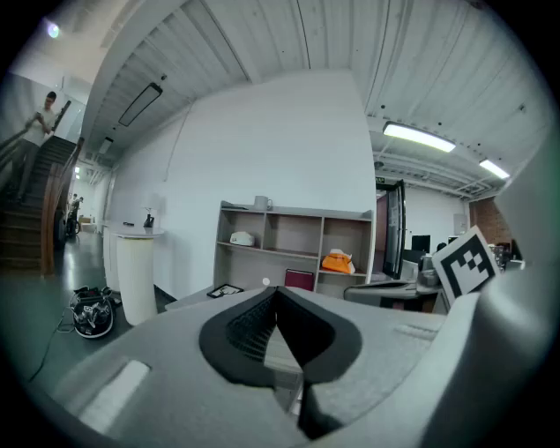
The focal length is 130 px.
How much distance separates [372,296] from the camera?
136 millimetres

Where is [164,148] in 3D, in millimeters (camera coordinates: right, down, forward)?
(-1534, -1001, 1287)

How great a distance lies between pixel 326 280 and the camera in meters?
0.743

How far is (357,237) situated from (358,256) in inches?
4.33

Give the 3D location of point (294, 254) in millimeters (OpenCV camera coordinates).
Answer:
(73, 159, 681)

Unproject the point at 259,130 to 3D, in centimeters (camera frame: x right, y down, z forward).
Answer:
(-16.5, -76.9, 94.7)

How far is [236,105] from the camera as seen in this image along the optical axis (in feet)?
3.436

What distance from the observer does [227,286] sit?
863mm

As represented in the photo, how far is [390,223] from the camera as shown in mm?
2981

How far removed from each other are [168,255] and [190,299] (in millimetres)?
754

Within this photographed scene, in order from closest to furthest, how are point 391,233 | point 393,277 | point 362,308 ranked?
point 362,308 → point 393,277 → point 391,233

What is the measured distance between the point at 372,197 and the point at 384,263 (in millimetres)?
3306

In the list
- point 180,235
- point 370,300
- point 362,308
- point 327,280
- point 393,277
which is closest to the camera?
point 362,308

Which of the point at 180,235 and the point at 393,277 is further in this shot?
the point at 393,277

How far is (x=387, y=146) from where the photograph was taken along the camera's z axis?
1673mm

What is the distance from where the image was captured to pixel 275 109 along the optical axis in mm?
936

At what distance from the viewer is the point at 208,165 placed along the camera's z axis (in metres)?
1.032

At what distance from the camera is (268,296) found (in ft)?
0.298

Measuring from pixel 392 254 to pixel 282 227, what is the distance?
349.5 cm

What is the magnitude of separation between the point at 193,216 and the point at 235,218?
434 millimetres

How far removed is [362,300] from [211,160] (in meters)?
1.314

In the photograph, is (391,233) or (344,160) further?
(391,233)

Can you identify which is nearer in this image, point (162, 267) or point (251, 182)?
point (251, 182)
